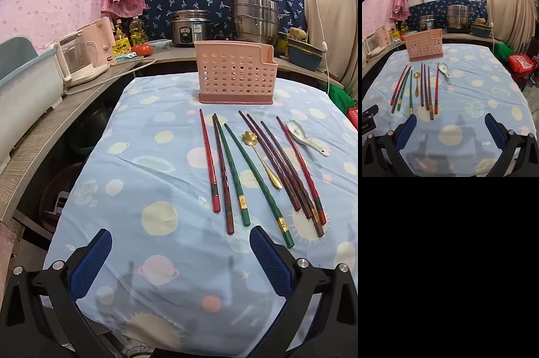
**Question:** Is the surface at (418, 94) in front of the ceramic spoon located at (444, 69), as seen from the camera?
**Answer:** yes

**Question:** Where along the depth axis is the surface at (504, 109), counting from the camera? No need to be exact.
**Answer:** 20cm.

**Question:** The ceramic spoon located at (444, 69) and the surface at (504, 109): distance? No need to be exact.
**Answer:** Estimated: 25cm.

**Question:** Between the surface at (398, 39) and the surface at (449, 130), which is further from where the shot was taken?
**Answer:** The surface at (398, 39) sits farther back.

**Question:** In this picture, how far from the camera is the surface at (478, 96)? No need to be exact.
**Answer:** Roughly 23cm from the viewpoint.

